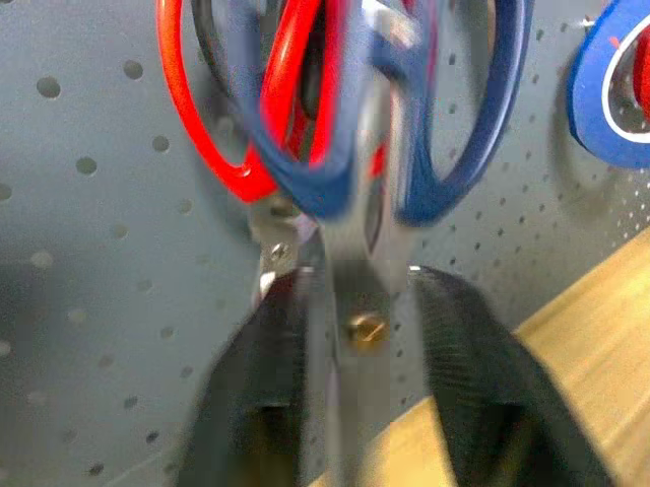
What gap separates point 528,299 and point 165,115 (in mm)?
329

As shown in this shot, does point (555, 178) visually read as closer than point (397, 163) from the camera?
No

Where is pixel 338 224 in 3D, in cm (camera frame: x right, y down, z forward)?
(0.4, -0.5, 8.7)

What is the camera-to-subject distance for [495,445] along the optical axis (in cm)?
6.4

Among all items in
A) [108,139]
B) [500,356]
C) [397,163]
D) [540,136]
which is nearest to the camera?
[500,356]

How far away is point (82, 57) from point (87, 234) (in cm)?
5.9

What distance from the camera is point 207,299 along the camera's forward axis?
0.582 feet

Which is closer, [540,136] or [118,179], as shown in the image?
[118,179]

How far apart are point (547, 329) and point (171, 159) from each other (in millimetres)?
313

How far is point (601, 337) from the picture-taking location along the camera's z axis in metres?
0.304

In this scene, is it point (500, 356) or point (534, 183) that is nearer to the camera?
point (500, 356)

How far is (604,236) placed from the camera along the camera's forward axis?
38.4cm

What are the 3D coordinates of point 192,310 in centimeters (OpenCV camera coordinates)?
(-5.7, 2.9, 17.6)

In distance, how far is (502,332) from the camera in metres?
0.073

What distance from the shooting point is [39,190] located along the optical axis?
0.422 feet

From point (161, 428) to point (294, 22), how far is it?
0.631 ft

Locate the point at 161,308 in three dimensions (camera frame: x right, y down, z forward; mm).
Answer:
(-68, 27, 168)

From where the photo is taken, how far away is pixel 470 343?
0.228 feet

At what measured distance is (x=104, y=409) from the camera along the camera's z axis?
0.573ft

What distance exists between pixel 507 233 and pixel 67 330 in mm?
274

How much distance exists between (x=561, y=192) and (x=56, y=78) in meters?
0.328

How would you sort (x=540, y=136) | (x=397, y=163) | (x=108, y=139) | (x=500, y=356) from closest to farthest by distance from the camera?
(x=500, y=356) < (x=397, y=163) < (x=108, y=139) < (x=540, y=136)

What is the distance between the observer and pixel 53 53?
117 mm
